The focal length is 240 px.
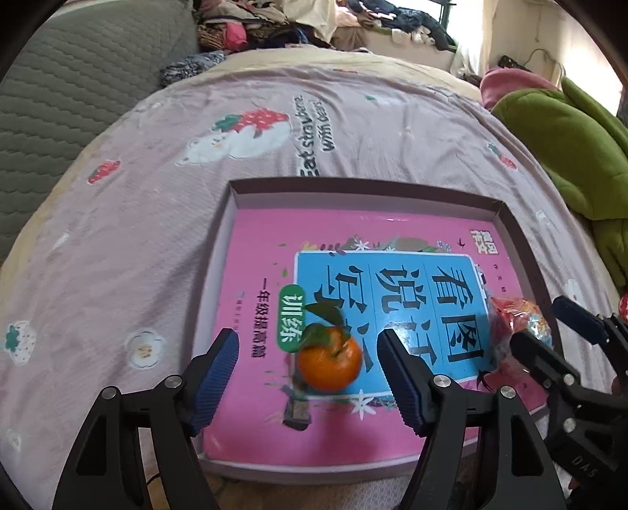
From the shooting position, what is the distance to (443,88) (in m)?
0.542

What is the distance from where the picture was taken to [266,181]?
0.211 meters

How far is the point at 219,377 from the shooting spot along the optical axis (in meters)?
0.084

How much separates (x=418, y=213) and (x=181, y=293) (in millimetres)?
228

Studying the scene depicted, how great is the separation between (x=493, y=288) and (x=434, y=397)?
0.175 meters

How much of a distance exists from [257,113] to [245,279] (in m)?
0.300

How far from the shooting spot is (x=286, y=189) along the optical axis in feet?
0.710

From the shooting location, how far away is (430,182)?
10.40 inches

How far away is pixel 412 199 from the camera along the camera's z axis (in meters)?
0.222

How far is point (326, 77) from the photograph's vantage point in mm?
479

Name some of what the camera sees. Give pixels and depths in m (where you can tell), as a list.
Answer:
- pink sheet [157, 220]: 0.212 m
- orange tangerine [329, 365]: 0.125 m
- shallow cardboard box [509, 223]: 0.207 m
- wrapped toy egg [518, 314]

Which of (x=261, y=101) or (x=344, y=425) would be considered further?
(x=261, y=101)

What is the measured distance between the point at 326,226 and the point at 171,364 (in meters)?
0.170

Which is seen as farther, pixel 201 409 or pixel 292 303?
pixel 292 303

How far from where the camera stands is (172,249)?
7.54 inches

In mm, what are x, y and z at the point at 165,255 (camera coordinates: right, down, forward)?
(-132, -2, 188)

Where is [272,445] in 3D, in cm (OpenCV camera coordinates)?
(-2.6, 11.9, 11.6)

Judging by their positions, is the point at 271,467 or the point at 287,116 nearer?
the point at 271,467
